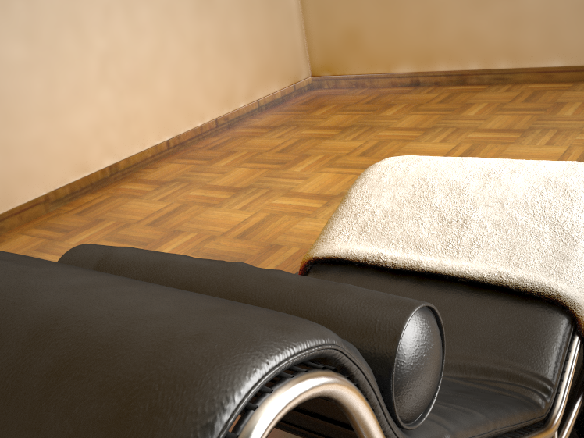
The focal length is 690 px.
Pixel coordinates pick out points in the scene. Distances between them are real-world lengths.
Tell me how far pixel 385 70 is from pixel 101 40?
2.19m

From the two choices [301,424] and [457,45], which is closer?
[301,424]

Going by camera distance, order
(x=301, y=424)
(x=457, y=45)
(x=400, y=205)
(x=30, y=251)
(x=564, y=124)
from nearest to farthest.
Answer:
(x=301, y=424) < (x=400, y=205) < (x=30, y=251) < (x=564, y=124) < (x=457, y=45)

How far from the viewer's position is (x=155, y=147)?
4062mm

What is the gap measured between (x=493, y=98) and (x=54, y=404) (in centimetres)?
407

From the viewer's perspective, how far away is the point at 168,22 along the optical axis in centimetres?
405

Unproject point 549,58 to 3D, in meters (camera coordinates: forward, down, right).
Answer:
(4.35, -1.01, 1.61)

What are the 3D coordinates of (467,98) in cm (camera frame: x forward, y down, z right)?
(434, -75, 109)

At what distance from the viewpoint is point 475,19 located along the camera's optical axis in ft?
14.8

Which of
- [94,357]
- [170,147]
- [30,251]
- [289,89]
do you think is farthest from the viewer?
[289,89]

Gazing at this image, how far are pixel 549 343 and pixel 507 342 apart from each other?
7cm

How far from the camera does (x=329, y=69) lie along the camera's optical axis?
17.3ft

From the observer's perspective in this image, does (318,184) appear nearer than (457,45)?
Yes

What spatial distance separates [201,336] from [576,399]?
3.23 feet

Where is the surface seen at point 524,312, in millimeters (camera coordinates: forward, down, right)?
(1296, 167, 419)

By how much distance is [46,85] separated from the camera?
3396 mm

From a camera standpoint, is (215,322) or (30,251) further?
(30,251)

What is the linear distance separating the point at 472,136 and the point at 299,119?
1.30 m

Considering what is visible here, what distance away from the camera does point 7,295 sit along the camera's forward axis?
0.66m

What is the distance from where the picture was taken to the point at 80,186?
3636mm

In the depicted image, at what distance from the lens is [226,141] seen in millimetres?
4269

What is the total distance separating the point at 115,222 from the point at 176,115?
1193mm

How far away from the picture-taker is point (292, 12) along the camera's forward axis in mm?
5093
